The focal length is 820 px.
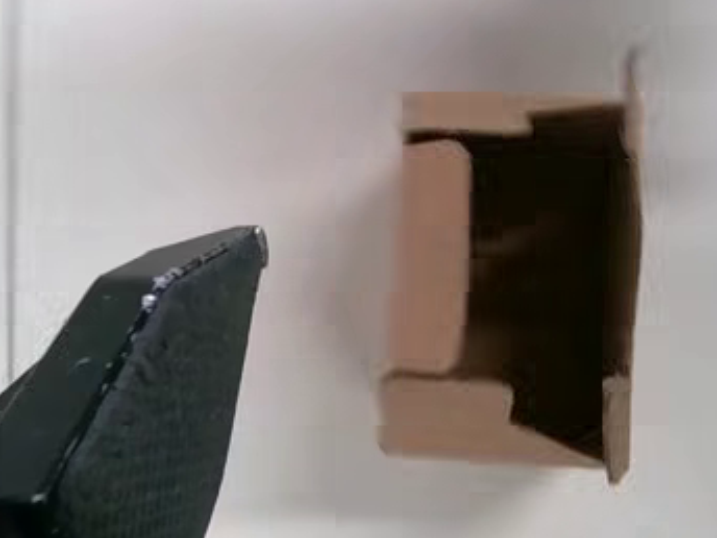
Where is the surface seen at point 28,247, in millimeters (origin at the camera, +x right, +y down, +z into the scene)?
(-115, -8, 305)

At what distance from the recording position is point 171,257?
9.2 cm

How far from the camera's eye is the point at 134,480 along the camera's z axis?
0.070 m

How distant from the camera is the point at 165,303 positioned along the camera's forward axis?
0.076 metres

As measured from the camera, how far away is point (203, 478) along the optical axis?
8.5cm

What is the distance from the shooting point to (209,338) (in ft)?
0.282

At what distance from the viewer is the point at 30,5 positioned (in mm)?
313

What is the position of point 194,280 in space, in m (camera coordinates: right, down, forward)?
(-0.015, 0.001, 0.082)

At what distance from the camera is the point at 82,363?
7.0cm

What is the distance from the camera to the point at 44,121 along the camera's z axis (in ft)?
1.012

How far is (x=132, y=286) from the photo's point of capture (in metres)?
0.077

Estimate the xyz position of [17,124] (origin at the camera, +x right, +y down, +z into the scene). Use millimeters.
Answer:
(-122, -53, 310)
